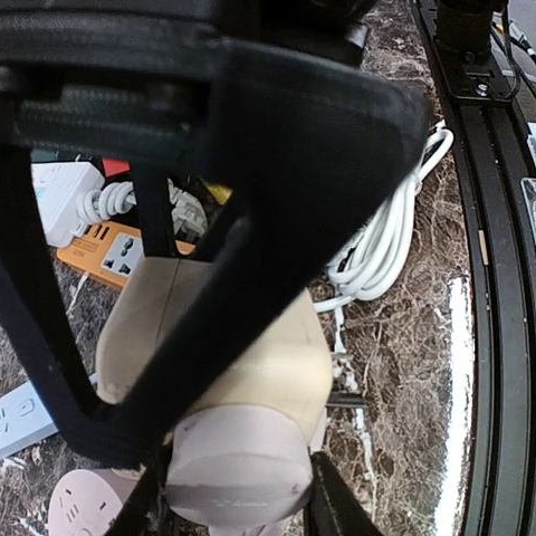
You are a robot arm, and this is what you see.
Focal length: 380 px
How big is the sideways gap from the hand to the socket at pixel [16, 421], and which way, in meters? Left 0.184 meters
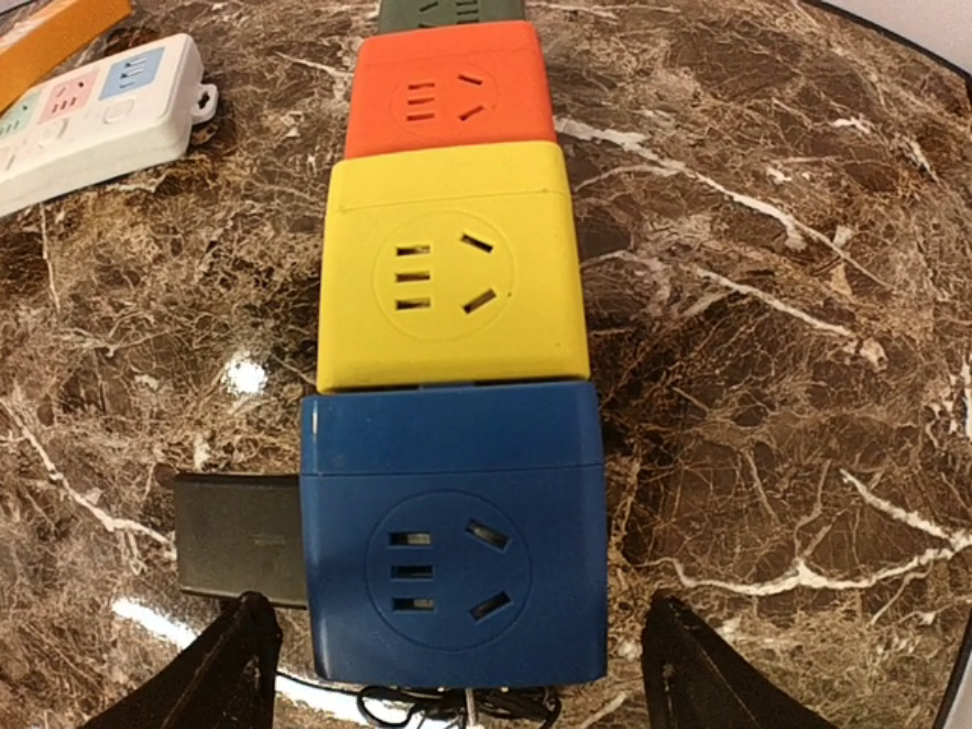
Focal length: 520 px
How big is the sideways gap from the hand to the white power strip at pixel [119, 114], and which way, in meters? Left 0.171 meters
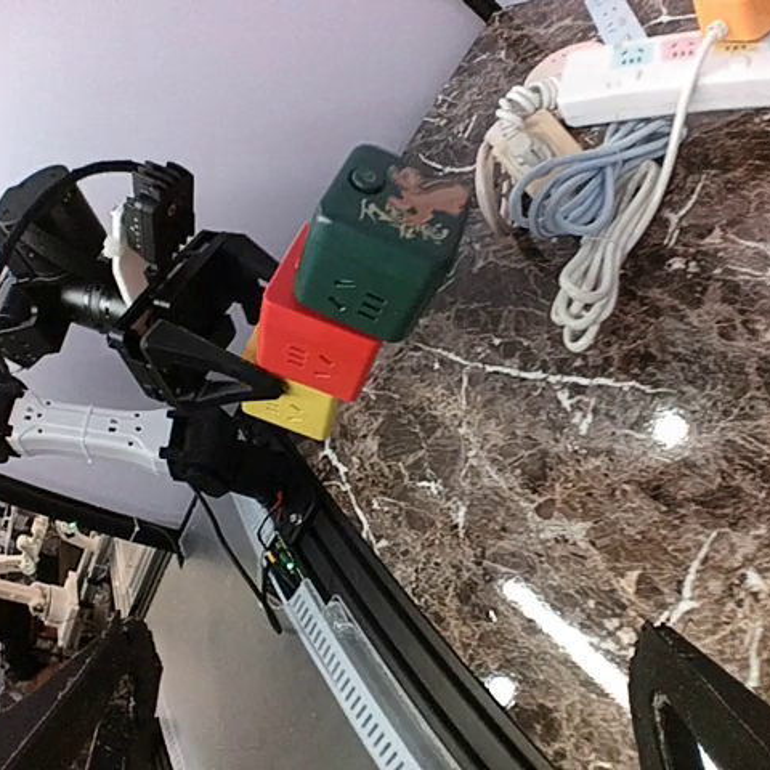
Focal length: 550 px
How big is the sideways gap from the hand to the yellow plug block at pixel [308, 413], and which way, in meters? Left 0.055 meters
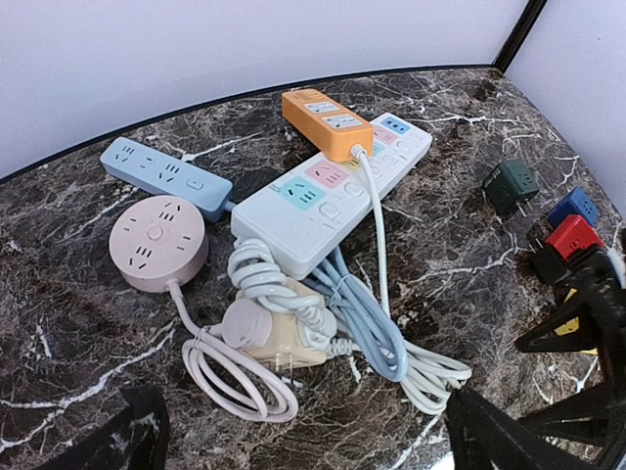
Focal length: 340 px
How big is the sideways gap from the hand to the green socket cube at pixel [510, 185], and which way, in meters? Right 0.271 meters
